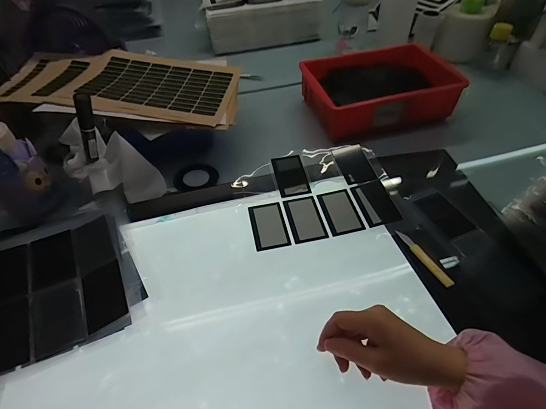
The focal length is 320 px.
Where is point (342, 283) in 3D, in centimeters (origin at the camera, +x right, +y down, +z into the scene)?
(9.1, 10.4, 42.1)

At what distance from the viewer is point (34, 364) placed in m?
0.360

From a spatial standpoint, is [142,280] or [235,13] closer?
[142,280]

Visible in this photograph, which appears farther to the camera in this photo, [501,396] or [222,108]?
[222,108]

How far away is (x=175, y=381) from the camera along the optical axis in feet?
1.154

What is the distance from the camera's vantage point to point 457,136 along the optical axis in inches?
45.67

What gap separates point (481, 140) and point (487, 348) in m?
0.990

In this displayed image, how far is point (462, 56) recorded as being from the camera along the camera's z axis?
852mm

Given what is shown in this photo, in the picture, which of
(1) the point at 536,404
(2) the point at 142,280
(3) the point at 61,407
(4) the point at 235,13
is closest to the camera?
(1) the point at 536,404

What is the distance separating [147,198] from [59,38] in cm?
42.2

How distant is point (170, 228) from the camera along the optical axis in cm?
49.0

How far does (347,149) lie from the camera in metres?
0.581

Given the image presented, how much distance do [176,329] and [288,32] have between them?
2.868 feet

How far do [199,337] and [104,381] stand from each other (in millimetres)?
108

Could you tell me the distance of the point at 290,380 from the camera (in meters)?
0.351

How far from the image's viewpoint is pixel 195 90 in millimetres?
602

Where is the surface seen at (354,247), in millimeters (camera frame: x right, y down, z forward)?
(115, 61, 454)

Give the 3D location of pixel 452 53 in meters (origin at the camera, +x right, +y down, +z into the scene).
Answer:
(0.485, -0.410, 0.869)

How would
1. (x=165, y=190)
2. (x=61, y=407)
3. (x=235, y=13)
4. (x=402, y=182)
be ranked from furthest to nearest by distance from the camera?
1. (x=402, y=182)
2. (x=235, y=13)
3. (x=165, y=190)
4. (x=61, y=407)

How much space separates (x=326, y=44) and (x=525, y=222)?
0.722 metres

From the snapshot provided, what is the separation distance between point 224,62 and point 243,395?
1.974 ft

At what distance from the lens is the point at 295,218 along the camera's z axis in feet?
1.638

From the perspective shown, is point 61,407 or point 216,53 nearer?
point 61,407
